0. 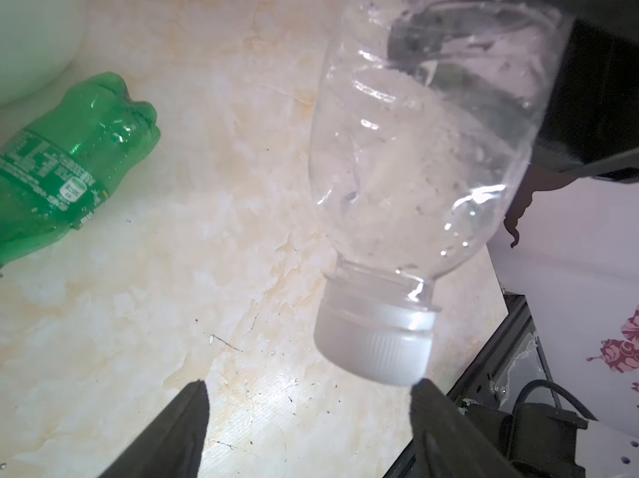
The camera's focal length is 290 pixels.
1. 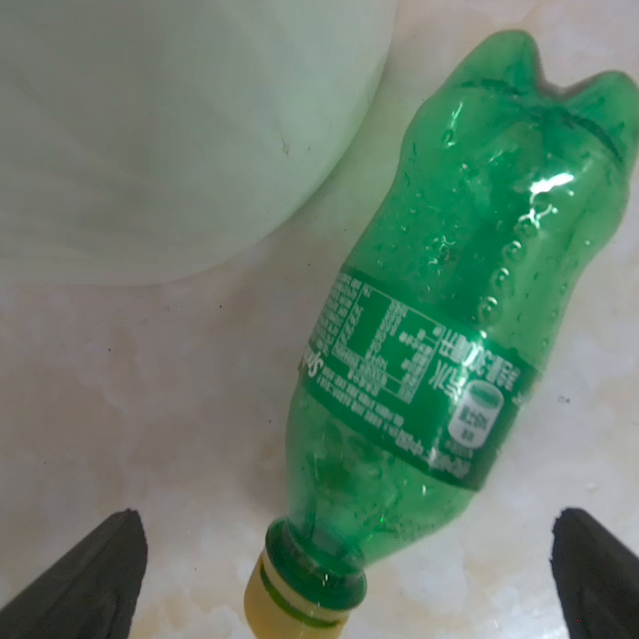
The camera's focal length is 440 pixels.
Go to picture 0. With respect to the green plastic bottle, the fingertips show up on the right side of the frame.
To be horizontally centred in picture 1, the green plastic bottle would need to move left.
